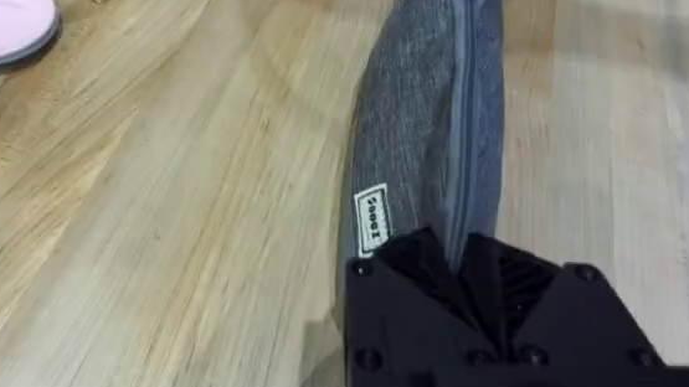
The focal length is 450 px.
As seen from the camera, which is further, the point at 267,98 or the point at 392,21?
the point at 267,98

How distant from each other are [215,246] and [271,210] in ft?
0.128

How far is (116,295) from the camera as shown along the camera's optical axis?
236 mm

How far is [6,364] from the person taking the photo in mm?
214

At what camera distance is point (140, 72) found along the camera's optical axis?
0.310 metres

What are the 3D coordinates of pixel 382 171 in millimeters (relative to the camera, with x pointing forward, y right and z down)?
(231, 20, -11)

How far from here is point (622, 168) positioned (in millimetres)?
324

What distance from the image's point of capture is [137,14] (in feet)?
1.103

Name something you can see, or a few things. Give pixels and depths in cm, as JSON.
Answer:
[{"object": "bag", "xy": [431, 115], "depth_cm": 22.2}]

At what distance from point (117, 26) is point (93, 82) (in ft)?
0.176

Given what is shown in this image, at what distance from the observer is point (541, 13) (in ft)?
1.299

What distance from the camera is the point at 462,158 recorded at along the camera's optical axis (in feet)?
0.696

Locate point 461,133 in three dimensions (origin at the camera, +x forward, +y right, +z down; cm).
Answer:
(21.6, 5.5, -2.8)

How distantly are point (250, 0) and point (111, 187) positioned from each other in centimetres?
18.6

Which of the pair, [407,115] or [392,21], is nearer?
[407,115]

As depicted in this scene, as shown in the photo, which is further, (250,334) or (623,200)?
(623,200)

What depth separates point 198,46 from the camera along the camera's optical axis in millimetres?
329

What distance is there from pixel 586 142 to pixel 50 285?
354 millimetres
